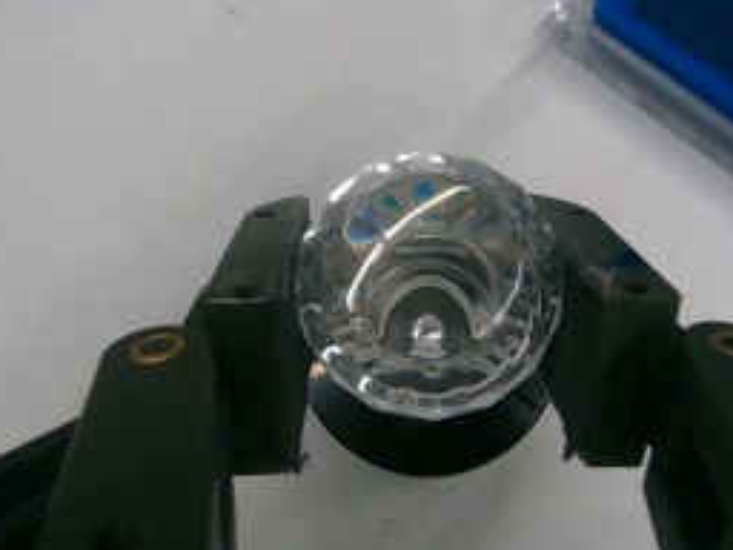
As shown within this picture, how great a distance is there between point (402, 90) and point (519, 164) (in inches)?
1.50

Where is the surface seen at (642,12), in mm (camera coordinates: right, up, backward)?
(70, 66, -156)

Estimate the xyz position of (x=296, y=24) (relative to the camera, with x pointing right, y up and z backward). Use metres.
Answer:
(-0.020, 0.071, -0.178)

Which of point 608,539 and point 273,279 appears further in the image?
point 608,539

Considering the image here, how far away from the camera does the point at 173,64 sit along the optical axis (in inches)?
6.94

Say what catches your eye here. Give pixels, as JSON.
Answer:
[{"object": "stamp", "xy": [428, 282]}]

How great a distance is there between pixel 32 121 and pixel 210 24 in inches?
2.20

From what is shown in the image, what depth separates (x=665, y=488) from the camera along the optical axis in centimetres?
7.4

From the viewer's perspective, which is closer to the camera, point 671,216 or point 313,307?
point 313,307

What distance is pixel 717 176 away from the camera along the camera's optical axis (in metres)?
0.159

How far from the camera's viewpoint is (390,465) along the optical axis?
10.7cm

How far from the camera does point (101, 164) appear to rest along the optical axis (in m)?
0.169

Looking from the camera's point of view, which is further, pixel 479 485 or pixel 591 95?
pixel 591 95

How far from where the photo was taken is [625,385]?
8.0 cm

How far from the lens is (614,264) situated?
85 millimetres

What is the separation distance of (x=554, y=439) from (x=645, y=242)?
55 mm

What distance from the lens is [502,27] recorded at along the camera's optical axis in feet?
0.572

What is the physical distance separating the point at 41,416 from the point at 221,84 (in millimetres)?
98
